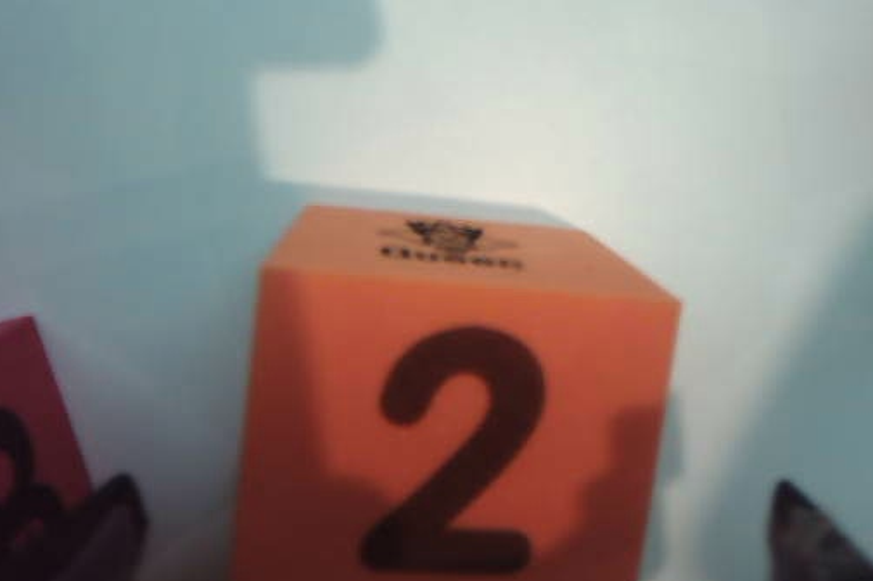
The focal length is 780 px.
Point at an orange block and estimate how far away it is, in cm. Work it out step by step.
Pixel: (457, 395)
Edges: (249, 403), (657, 440)
Span in pixels = √((657 − 249)² + (440 − 403)²) = 410 px
Physical span ≈ 5.0 cm
Distance = focal length × physical span ÷ span in pixels = 780 × 5.0 ÷ 410 = 9.5 cm
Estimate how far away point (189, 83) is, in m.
0.13
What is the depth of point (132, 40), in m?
0.13
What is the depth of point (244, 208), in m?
0.14
